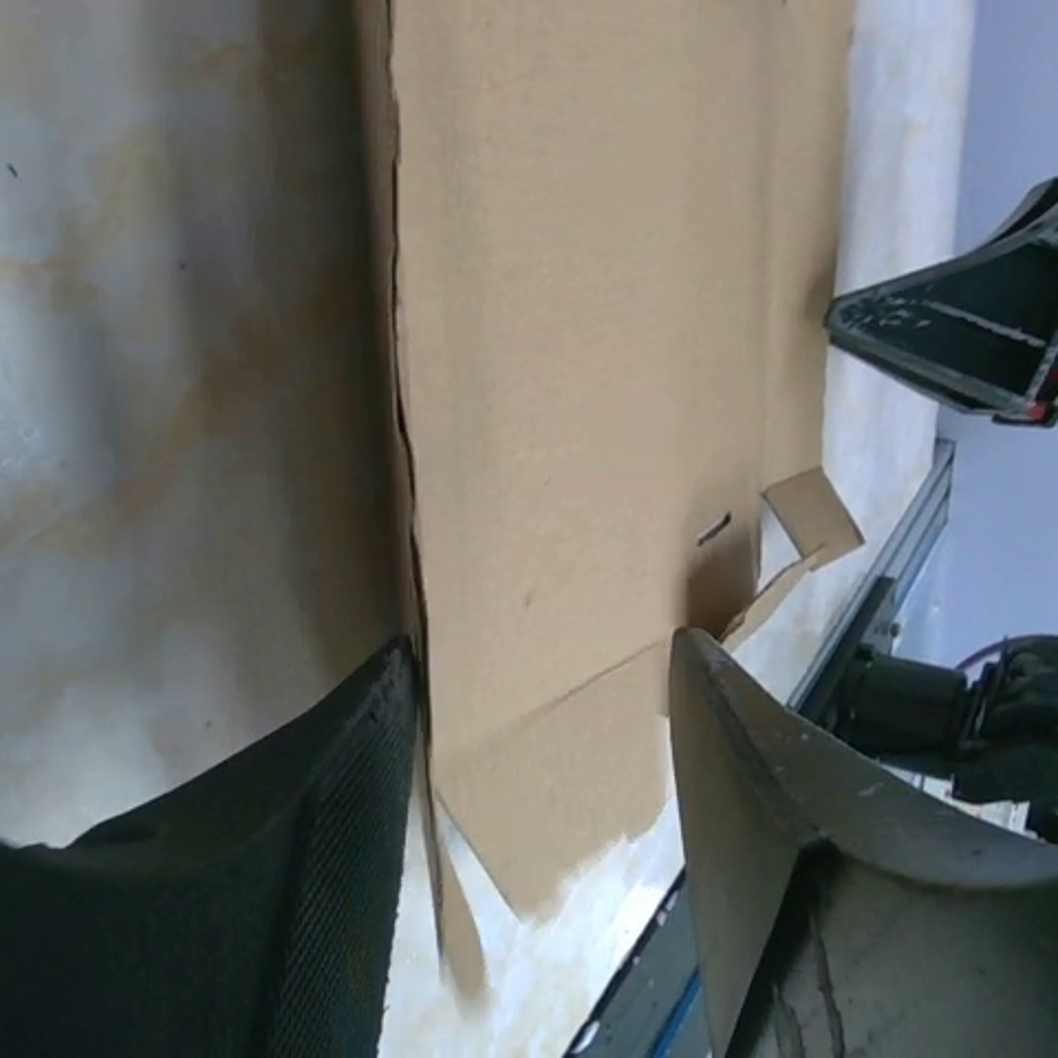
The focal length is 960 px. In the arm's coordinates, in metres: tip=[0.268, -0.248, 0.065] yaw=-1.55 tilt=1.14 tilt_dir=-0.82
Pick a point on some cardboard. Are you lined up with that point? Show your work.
Cardboard: at (607, 137)
Spot straight below the gripper: (304, 599)
Gap right in the picture ≈ 0.099 m
Gap up in the picture ≈ 0.095 m
Picture right, in the arm's axes = (cos(yaw), sin(yaw)) = (cos(-1.55), sin(-1.55)) = (0.021, -1.000)
Picture up, in the arm's axes = (-sin(yaw), cos(yaw)) = (1.000, 0.021)
Move = gap right × picture right + gap up × picture up = 0.099 × (0.021, -1.000) + 0.095 × (1.000, 0.021) = (0.097, -0.097) m
Goal = tip + move = (0.268, -0.248) + (0.097, -0.097) = (0.365, -0.345) m
Distance to move = √(0.097² + (-0.097)²) = 0.137 m
Lined up (within 0.02 m)? 0.137 ≥ 0.02, so no
